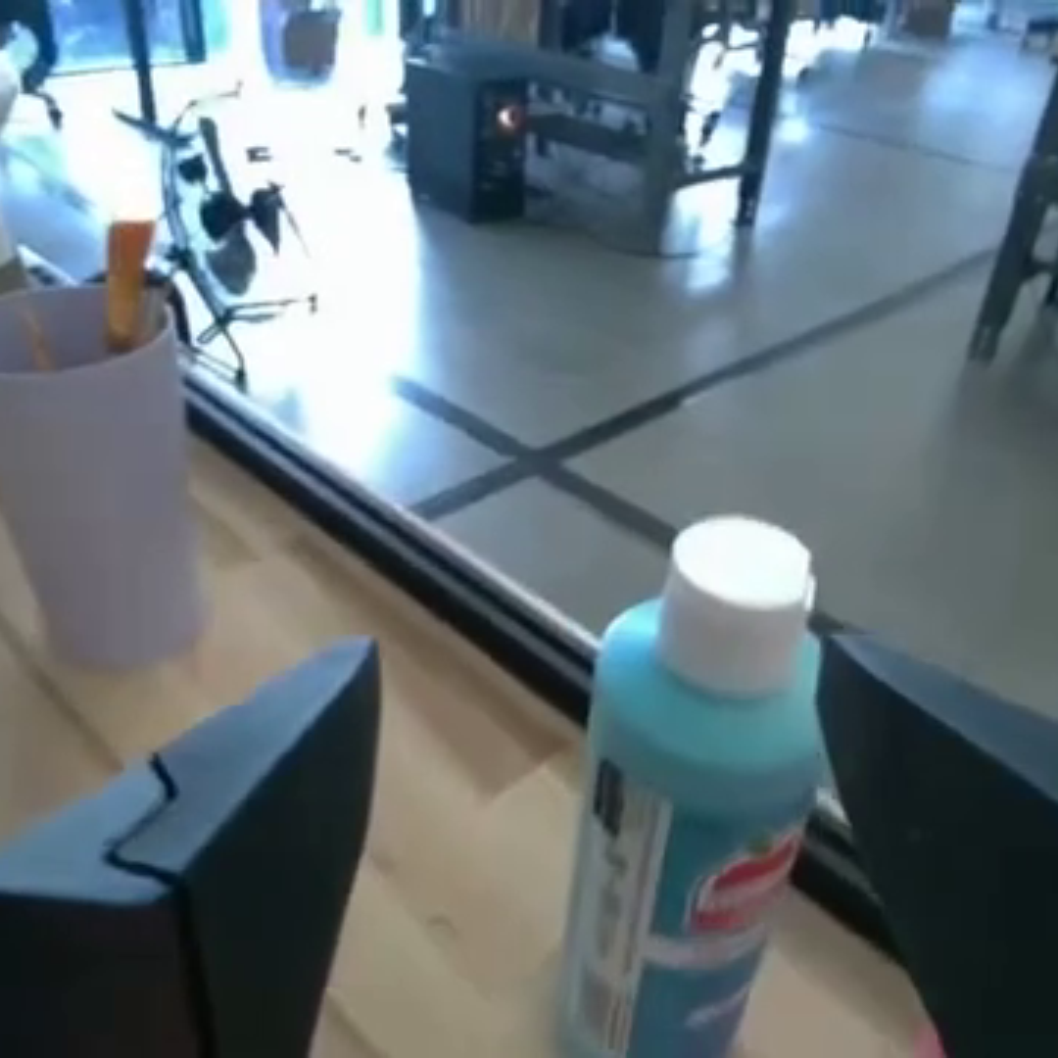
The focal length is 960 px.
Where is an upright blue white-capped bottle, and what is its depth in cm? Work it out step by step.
Location: (700, 794)
Edge pixels: (590, 779), (812, 804)
Size in pixels = √((812 − 590)² + (804 − 779)²) = 223 px
True size ≈ 4.4 cm
Distance = focal length × true size / size in pixels = 960 × 4.4 / 223 = 18.9 cm
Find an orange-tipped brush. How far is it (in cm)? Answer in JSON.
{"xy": [127, 280], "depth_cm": 29.9}
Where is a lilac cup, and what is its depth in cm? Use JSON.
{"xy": [80, 483], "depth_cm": 31.8}
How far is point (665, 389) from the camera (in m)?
2.481
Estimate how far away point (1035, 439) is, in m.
2.349
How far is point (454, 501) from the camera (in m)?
2.024
